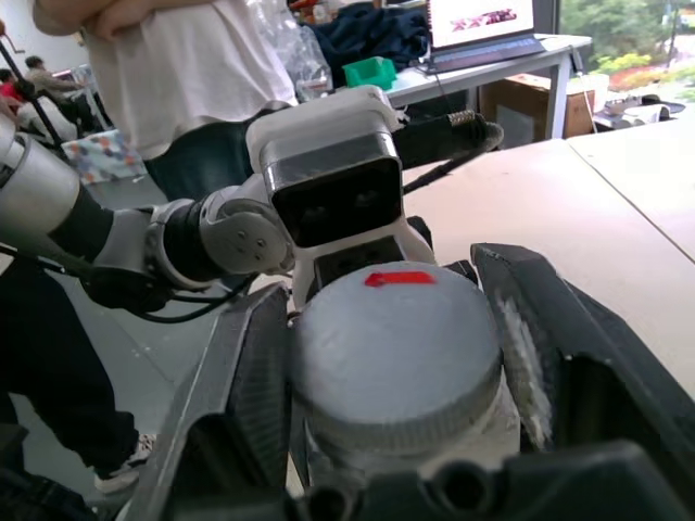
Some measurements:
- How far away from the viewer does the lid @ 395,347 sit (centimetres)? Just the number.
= 8.5
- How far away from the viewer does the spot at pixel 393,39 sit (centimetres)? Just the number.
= 123.4
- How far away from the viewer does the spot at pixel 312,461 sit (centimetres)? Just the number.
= 9.0
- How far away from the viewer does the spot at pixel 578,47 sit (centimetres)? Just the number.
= 110.0
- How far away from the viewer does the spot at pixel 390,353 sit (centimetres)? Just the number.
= 8.4
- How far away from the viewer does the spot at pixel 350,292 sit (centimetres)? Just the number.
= 9.9
